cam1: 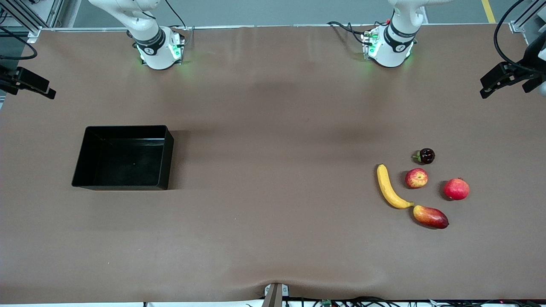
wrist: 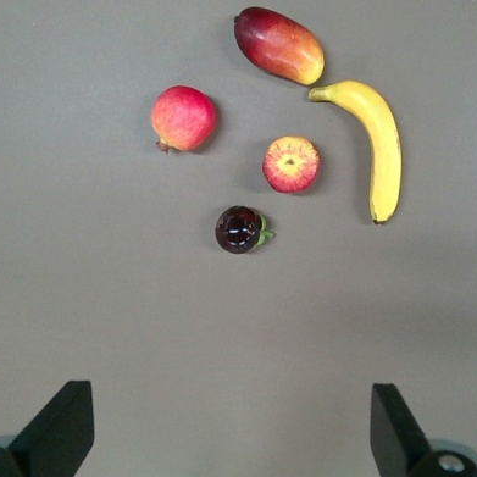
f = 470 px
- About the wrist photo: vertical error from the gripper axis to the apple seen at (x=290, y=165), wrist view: 4 inches up
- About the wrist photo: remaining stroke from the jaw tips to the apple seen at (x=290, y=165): 16 inches
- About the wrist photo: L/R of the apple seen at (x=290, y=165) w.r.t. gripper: right
